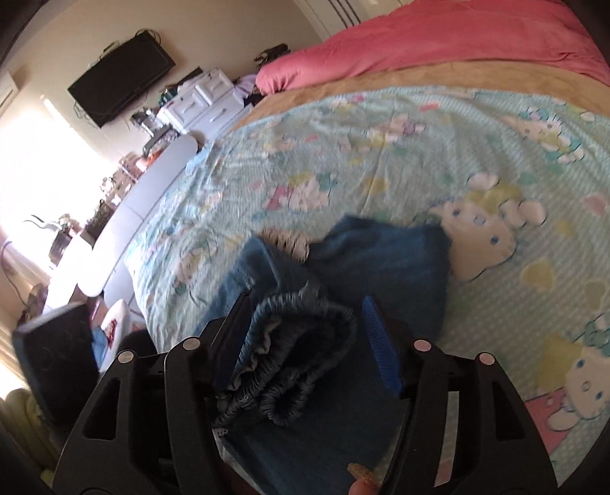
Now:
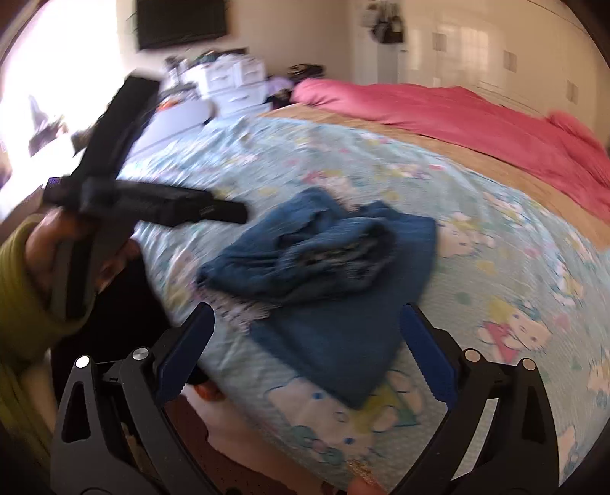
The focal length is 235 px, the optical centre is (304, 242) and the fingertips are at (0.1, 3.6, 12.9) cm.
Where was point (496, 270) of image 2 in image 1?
[554, 274]
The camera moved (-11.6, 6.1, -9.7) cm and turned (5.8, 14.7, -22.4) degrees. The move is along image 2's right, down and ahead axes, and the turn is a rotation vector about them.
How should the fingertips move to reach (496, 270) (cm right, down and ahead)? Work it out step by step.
In image 1: (554, 274)
Lens distortion: too large to triangulate
Depth ≈ 22.3 cm
Right of the camera ≈ 24.4 cm
Down from the camera ≈ 3.6 cm
From the fingertips = (right, down, depth) - fingertips = (24.4, 3.6, 22.3) - (0.1, 3.6, 12.9) = (24.3, 0.0, 9.4) cm
Would the fingertips close on that exact spot? no
